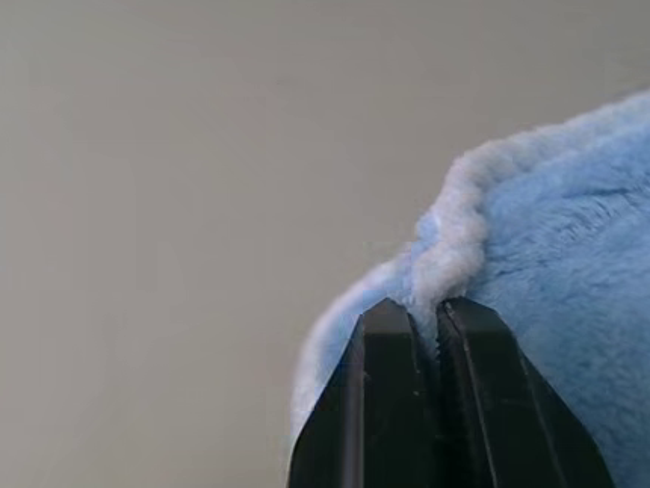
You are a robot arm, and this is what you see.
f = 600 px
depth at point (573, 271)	0.10 m.
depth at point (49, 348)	0.16 m.
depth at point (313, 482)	0.06 m.
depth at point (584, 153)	0.10 m.
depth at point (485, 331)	0.08 m.
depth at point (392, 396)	0.07 m.
